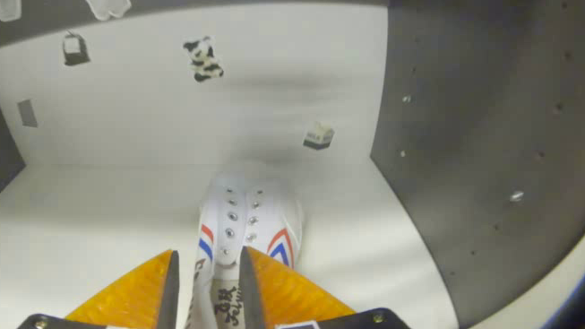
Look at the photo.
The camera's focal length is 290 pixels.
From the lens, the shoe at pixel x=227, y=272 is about 18.0 cm away.
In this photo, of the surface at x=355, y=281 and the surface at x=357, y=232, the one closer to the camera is the surface at x=355, y=281.
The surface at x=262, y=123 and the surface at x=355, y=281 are 21.5 cm apart.
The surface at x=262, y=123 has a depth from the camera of 32.4 cm.
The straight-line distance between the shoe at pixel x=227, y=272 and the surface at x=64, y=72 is 29.7 cm.
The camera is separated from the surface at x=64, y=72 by 23.0 cm.
